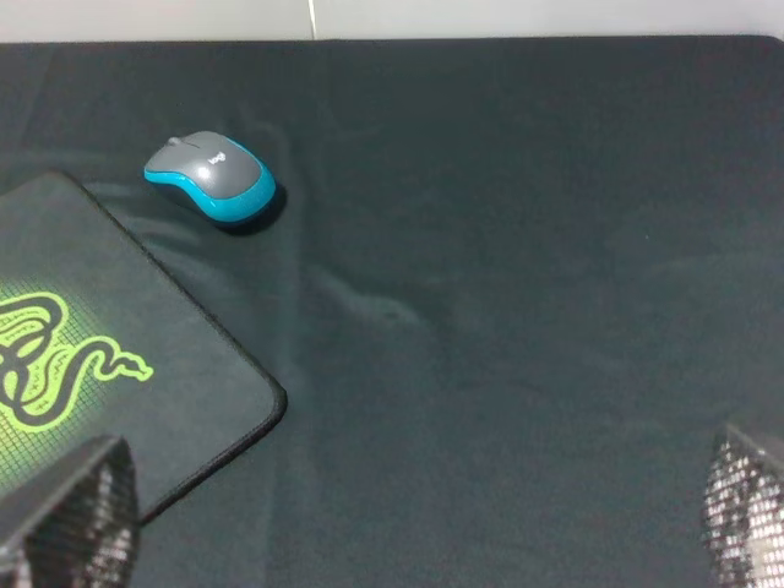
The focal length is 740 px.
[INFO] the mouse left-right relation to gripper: left
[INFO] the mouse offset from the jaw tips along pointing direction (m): 0.358
